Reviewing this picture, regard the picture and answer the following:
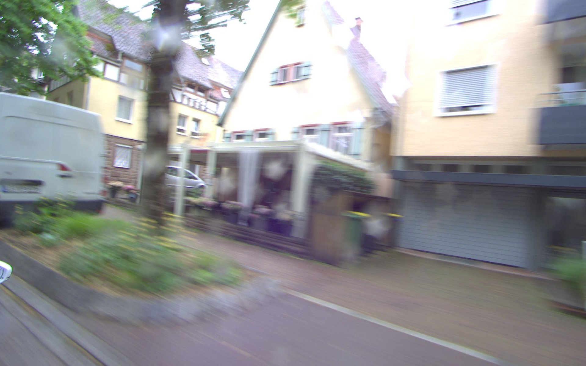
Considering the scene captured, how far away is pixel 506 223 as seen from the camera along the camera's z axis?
8.49 m

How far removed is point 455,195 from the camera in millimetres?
9242

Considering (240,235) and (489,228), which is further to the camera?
(489,228)

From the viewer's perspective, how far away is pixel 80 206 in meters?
6.10

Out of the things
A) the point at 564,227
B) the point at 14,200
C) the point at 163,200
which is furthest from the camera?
the point at 564,227

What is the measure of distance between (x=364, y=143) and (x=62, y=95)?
60.3ft

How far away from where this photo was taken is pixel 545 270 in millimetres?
8104

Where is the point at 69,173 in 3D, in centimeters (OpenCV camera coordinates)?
(-445, -33, 595)

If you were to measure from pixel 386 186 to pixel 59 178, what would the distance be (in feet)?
29.1

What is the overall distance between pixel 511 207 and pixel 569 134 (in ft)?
7.53

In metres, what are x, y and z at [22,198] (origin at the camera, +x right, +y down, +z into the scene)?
(-4.85, 0.12, 5.36)

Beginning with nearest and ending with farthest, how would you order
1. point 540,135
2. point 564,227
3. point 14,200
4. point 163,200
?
point 163,200, point 14,200, point 540,135, point 564,227

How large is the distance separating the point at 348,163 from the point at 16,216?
24.2 ft

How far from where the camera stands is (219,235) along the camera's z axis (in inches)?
306

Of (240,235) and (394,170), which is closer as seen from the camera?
(240,235)

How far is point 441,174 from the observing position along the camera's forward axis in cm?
834

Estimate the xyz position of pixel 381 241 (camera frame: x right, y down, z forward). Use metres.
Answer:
(2.53, 1.41, 8.71)

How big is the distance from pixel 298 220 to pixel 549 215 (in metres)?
7.29

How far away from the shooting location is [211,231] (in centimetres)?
798

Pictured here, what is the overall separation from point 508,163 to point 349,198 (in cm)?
582

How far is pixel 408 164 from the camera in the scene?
10359 millimetres

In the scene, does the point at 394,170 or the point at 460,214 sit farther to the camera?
the point at 394,170

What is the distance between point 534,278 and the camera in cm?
702
